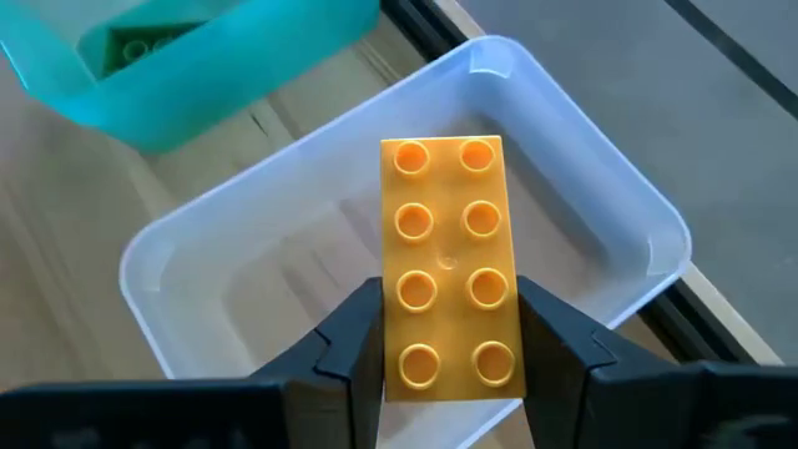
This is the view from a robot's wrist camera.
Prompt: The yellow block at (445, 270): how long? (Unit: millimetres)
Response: Approximately 62 millimetres.

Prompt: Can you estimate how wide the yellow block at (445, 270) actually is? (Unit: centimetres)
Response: Approximately 3.0 centimetres.

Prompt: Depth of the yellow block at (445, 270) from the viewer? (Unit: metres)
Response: Approximately 0.092 metres.

